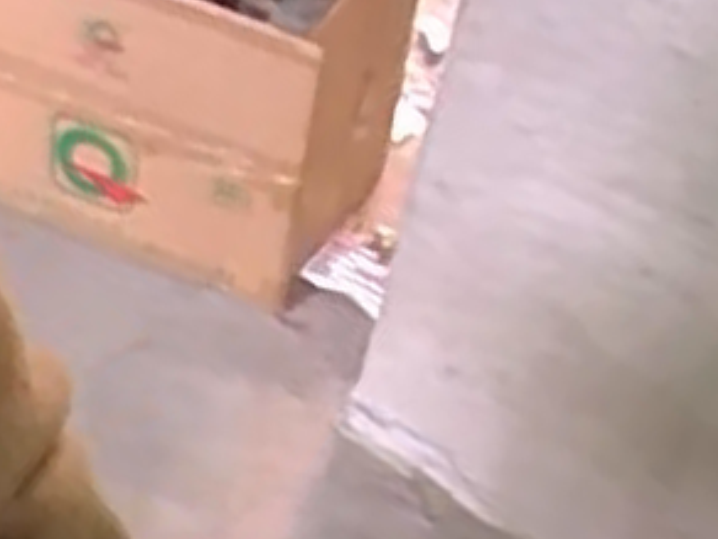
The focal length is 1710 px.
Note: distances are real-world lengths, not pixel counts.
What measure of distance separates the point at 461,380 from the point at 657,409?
0.161 meters

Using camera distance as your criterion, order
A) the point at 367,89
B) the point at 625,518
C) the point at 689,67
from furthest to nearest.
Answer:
the point at 367,89
the point at 625,518
the point at 689,67

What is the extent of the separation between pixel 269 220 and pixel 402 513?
0.265 metres

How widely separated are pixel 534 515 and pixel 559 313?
0.659 ft

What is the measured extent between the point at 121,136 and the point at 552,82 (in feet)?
1.474

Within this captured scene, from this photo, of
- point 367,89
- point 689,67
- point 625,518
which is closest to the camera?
point 689,67

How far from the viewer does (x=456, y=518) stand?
1405mm

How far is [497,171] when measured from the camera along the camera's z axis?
3.988 ft

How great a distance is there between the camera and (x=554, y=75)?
1.144 m

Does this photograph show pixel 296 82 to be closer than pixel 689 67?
No

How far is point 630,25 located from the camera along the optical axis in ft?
3.567

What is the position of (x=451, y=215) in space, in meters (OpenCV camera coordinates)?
(0.065, -0.039, 1.255)

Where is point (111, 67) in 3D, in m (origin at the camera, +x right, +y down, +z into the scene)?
(-0.207, -0.170, 1.420)

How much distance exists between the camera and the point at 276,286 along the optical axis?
1.494 m

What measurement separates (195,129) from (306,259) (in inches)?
7.68

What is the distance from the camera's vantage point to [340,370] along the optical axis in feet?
4.817

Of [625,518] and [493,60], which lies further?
[625,518]

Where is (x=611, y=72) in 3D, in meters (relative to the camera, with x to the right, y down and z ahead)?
(0.158, -0.125, 1.117)

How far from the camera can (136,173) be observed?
147.1 centimetres

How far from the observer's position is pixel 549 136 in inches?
46.26

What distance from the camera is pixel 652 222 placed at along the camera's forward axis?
1167mm

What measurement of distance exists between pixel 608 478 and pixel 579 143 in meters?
0.274
